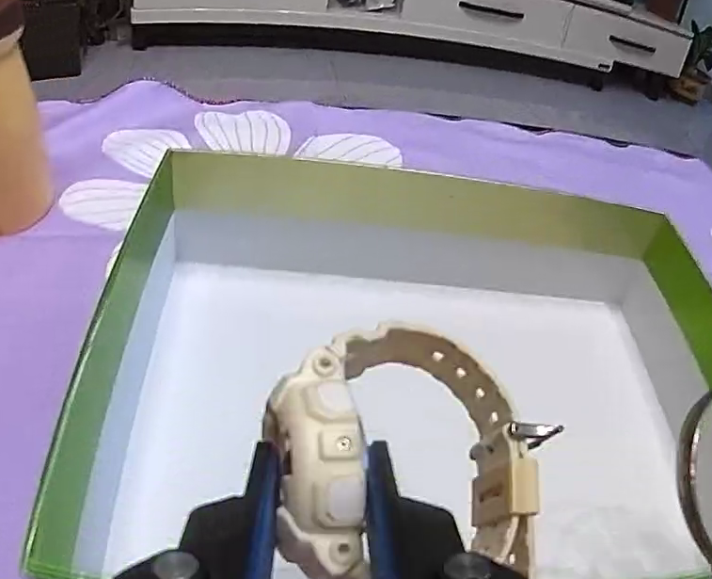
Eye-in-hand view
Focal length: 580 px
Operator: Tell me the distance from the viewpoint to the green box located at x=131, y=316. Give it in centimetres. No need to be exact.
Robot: Its depth is about 22 centimetres.
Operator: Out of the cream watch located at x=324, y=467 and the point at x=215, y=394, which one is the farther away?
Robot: The point at x=215, y=394 is further away.
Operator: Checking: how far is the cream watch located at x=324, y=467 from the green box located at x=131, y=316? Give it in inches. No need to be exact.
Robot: About 6 inches, straight-line.
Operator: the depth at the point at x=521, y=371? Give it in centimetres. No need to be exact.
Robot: Roughly 29 centimetres from the viewpoint.
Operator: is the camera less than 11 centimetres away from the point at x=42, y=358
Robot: No
